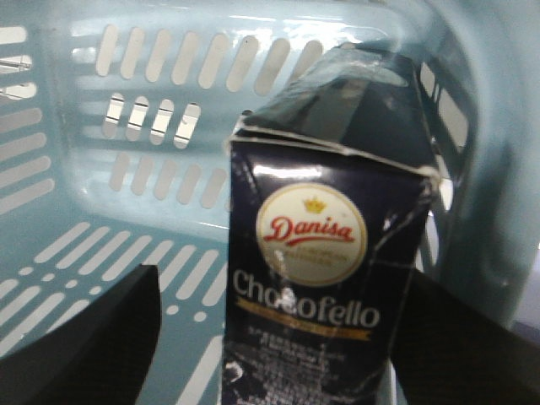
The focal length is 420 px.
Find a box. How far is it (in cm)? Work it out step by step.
Pixel: (334, 176)
Opposite edges: (230, 222), (422, 229)
Apparent size = sqrt((422 - 230)^2 + (229 - 222)^2) = 192 px
Actual size: about 3.8 cm
Distance = focal length * actual size / apparent size = 420 * 3.8 / 192 = 8.3 cm
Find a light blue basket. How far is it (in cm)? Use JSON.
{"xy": [124, 94], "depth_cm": 26.7}
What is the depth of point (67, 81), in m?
0.28
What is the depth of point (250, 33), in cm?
22.1
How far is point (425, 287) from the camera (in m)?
0.10
